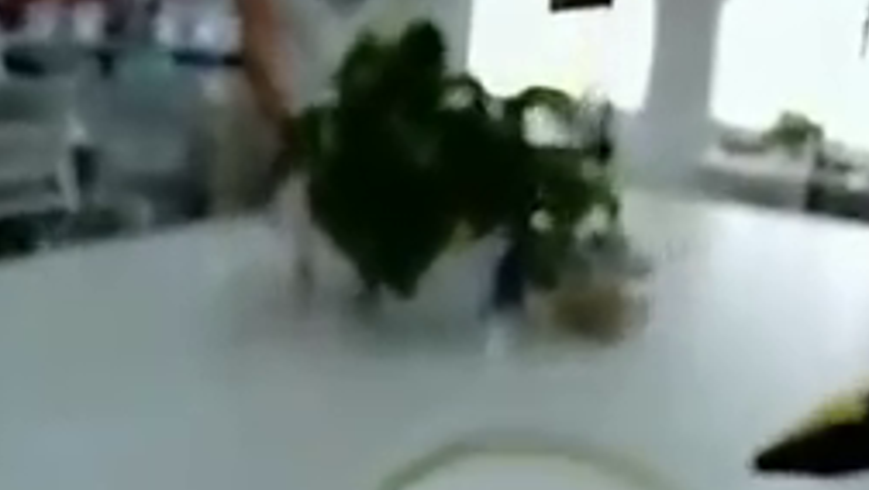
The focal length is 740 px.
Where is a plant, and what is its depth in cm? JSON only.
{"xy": [418, 163], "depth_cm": 69.8}
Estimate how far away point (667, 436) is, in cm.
58.9
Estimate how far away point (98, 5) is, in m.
4.40
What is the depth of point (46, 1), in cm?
412.5
